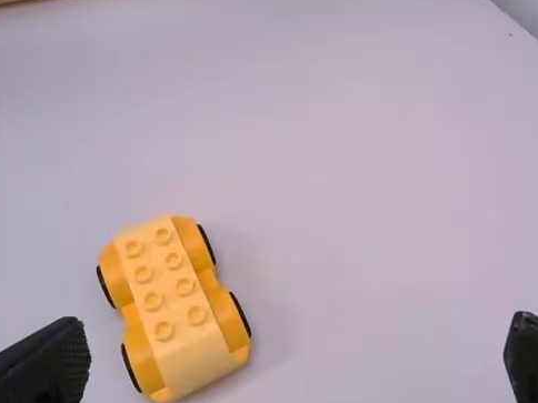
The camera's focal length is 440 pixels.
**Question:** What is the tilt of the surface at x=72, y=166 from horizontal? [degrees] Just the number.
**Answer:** 0

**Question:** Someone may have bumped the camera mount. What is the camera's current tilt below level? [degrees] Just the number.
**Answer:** 56

